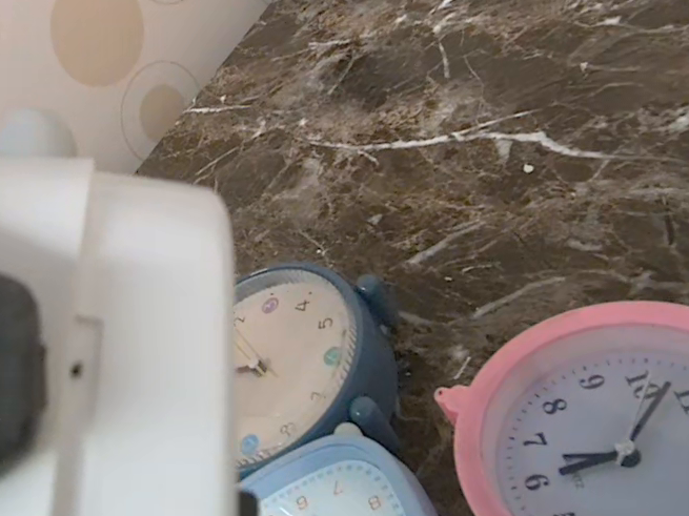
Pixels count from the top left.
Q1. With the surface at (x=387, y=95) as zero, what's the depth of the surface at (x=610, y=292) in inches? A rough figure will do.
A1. -7 in

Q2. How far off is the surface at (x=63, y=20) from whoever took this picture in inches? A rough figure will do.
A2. 25 in

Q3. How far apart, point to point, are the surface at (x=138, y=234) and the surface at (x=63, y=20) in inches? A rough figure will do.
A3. 26 in

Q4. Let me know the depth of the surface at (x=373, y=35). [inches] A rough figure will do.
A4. 23 in

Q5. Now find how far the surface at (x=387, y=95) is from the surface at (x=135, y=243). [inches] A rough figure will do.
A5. 19 in

